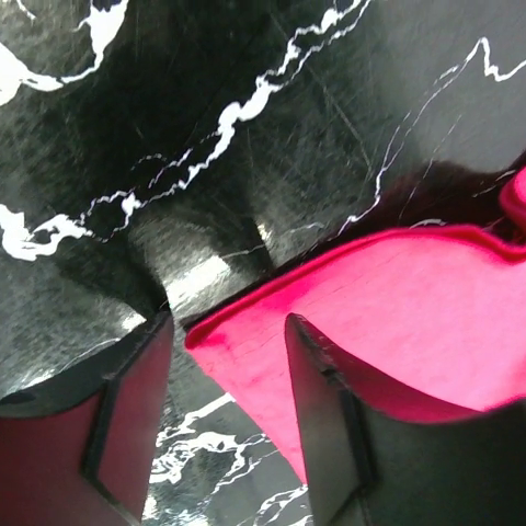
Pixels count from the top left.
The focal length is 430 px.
Quick check: fingertips to the red cloth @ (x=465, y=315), along the approach axis, how far, in centimetres?
2.8 cm
hmm, the red cloth... left of my hand or right?
right
